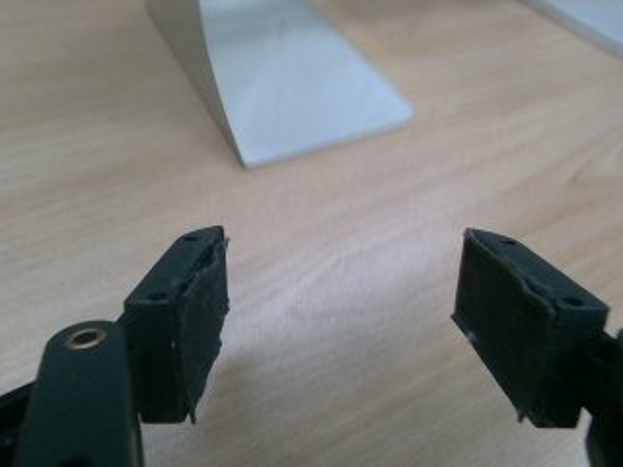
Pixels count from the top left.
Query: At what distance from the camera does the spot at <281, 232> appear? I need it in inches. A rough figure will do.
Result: 6 inches
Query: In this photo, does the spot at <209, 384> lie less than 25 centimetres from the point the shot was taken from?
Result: Yes
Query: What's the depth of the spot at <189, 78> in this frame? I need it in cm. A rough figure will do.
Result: 19 centimetres
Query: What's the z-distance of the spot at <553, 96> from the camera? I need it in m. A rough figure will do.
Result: 0.21 metres
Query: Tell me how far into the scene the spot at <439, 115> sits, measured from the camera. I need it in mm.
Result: 194 millimetres
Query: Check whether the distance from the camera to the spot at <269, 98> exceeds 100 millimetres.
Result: Yes
